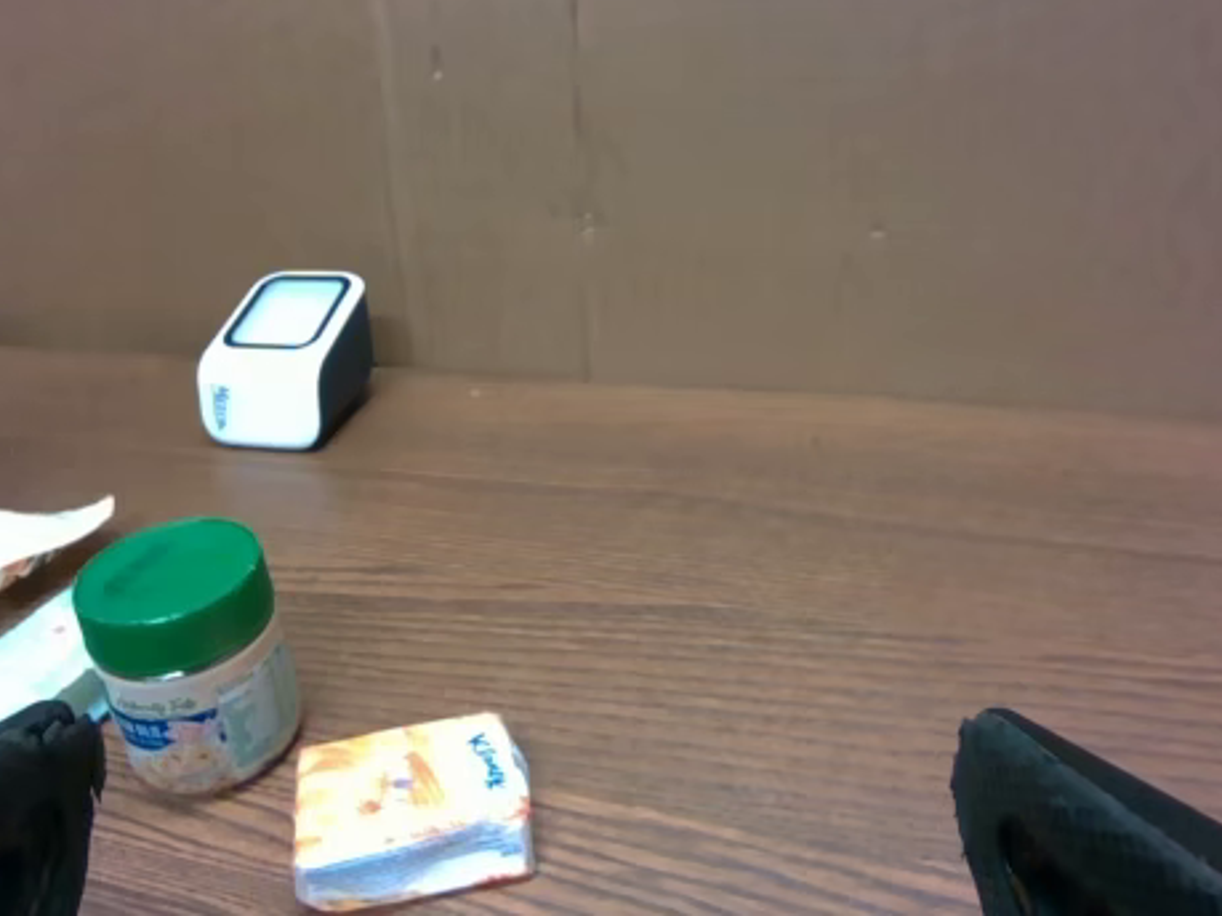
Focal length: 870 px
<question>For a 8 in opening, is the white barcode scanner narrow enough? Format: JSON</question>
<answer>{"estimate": true}</answer>
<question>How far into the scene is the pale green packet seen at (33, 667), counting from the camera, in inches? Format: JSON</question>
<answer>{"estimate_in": 14.0}</answer>
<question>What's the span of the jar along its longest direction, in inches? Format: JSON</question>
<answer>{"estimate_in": 3.9}</answer>
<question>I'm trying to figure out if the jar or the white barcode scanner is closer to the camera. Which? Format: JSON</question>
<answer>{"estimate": "jar"}</answer>
